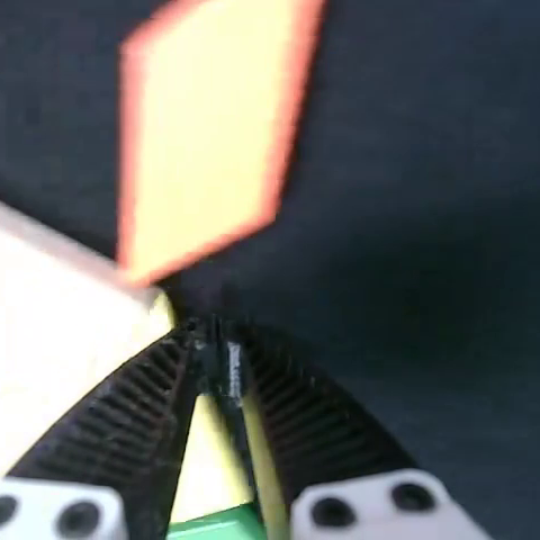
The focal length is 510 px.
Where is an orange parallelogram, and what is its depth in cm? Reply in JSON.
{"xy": [207, 135], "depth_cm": 9.9}
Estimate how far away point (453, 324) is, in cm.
12.2
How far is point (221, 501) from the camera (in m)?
0.16
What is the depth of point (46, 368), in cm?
13.5
